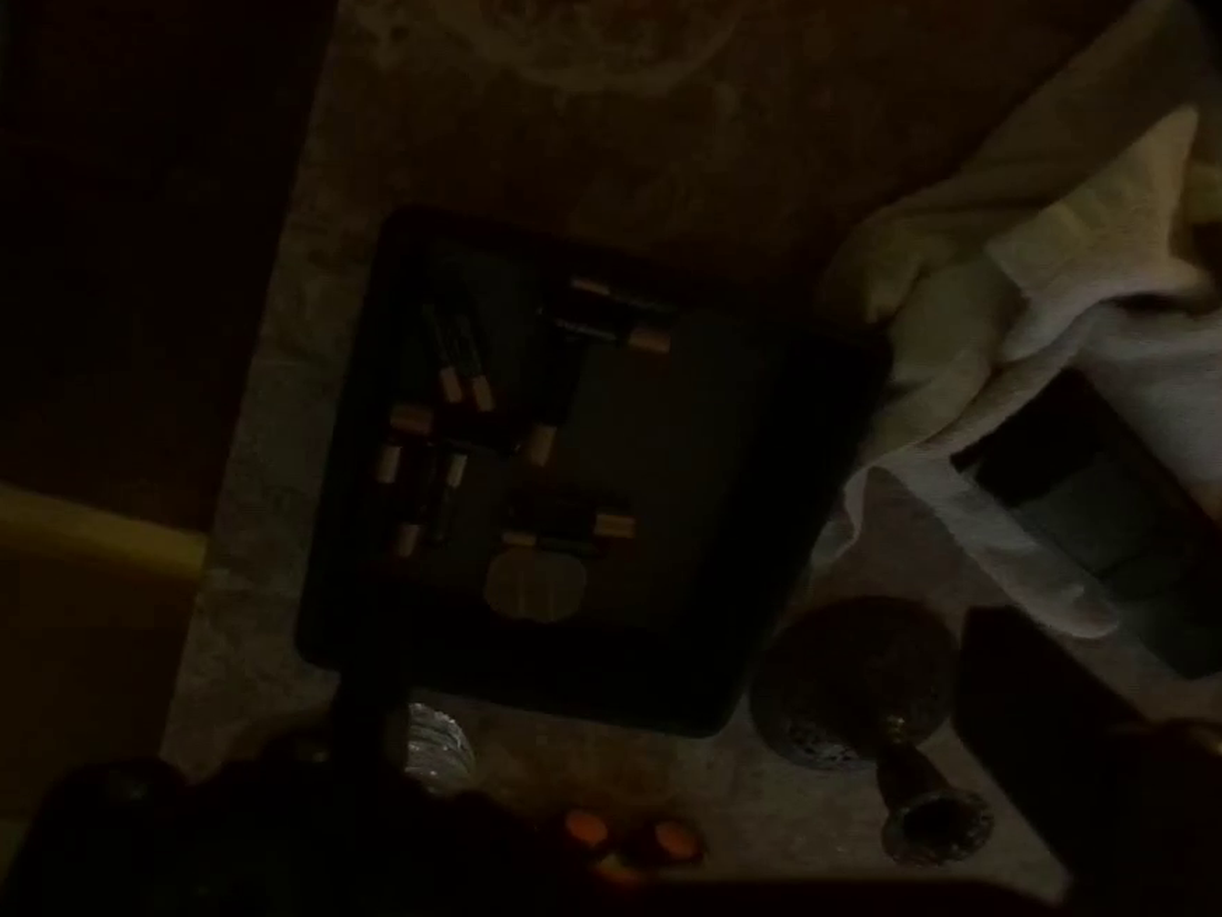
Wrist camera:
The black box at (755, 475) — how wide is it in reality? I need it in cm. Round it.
Approximately 18 cm.
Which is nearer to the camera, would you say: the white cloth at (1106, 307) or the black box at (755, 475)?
The white cloth.
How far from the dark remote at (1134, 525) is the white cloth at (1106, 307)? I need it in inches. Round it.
Approximately 4 in.
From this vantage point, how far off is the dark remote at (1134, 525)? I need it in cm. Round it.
Approximately 38 cm.
